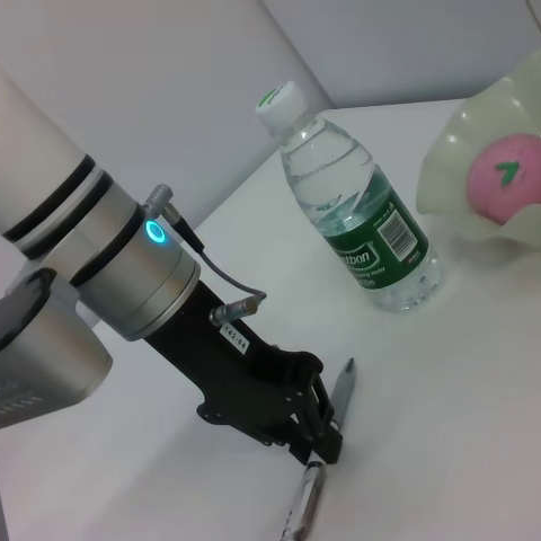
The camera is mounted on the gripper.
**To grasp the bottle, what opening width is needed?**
About 5.9 cm across.

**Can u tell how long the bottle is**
Best guess, 18.1 cm.

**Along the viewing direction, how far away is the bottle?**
I'd say 44.7 cm.

